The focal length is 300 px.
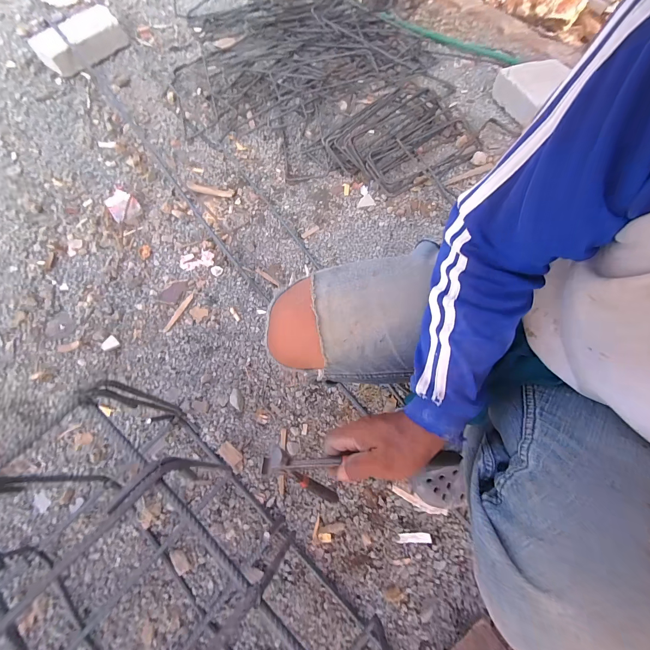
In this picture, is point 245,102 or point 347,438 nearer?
point 347,438

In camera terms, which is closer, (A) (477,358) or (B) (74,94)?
(A) (477,358)

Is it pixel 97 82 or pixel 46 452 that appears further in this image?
pixel 97 82

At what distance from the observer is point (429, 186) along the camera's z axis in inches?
33.52

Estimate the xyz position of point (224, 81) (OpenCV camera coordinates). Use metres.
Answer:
(-0.354, -0.860, 1.076)

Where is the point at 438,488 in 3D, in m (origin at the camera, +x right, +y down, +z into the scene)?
(0.187, 0.268, 0.500)

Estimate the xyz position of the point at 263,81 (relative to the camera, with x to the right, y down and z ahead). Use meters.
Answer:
(-0.214, -0.842, 1.053)

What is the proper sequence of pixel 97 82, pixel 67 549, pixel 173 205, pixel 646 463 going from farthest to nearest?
pixel 97 82 > pixel 173 205 > pixel 67 549 > pixel 646 463

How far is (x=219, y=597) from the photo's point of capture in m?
0.503

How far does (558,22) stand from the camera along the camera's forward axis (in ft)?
4.111

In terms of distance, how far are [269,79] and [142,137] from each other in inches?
18.59

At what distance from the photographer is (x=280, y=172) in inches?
35.91

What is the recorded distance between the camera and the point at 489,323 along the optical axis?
293 millimetres

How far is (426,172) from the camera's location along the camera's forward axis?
854mm

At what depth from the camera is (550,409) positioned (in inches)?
11.60

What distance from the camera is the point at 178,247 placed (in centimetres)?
80.9

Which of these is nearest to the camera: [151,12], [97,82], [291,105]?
[291,105]

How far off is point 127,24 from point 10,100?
55.1 centimetres

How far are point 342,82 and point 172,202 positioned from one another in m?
0.699

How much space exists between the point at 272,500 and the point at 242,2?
189.3 cm

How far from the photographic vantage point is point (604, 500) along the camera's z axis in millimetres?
206

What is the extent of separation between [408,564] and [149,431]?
54.6 centimetres

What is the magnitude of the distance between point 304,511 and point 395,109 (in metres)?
1.112
